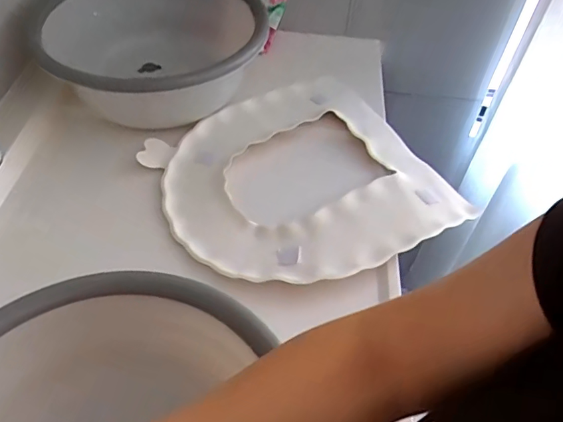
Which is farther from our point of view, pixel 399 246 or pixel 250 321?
pixel 399 246

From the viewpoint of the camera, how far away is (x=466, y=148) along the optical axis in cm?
112.6

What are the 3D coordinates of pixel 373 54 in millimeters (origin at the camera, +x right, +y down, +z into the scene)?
(196, -332, 1018)

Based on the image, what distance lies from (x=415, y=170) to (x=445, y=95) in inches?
15.71

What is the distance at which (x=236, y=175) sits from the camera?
71.6cm

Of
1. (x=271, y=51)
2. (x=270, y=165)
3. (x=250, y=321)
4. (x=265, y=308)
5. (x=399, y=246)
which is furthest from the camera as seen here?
(x=271, y=51)

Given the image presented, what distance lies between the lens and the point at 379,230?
25.17 inches

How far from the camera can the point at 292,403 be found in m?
0.334

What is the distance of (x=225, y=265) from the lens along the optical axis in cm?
61.6

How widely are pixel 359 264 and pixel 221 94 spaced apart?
0.412 m

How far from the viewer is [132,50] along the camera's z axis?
35.70 inches

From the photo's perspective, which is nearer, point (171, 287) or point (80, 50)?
point (171, 287)

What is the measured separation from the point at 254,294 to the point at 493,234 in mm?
863

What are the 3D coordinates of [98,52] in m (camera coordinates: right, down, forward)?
(-0.348, -0.302, 0.909)

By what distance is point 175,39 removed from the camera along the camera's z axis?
0.881 metres

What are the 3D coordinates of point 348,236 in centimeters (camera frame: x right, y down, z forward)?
(8.8, 3.3, 62.7)

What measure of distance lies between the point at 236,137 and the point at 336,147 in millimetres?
167

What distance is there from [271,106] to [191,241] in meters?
0.310

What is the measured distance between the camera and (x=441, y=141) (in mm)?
1124

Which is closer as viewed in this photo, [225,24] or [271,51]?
[225,24]

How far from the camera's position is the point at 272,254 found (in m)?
0.636

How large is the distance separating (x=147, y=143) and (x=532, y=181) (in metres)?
0.884

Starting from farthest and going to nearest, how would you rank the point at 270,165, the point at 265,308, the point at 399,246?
the point at 270,165, the point at 399,246, the point at 265,308
